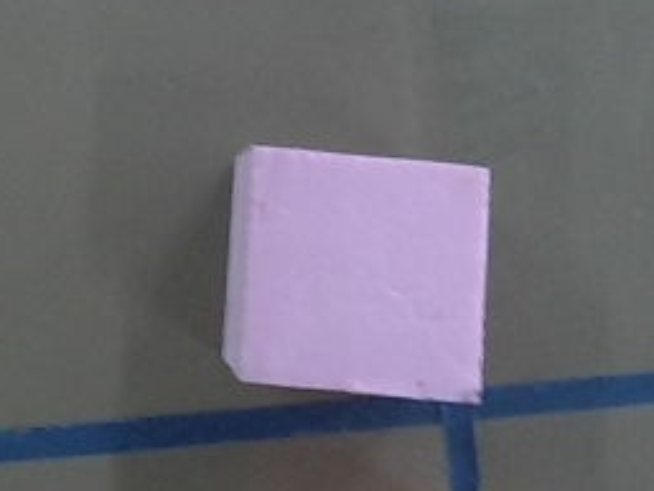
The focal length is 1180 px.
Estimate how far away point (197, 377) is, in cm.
35.2
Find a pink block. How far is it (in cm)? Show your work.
Pixel: (357, 253)
Endpoints: (350, 390), (367, 159)
Apparent size = √((367 - 350)² + (390 - 159)²) = 232 px
Real size ≈ 5.8 cm
Distance from the camera = focal length × real size / apparent size = 1180 × 5.8 / 232 = 29.5 cm
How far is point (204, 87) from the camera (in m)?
0.360
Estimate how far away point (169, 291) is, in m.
0.354
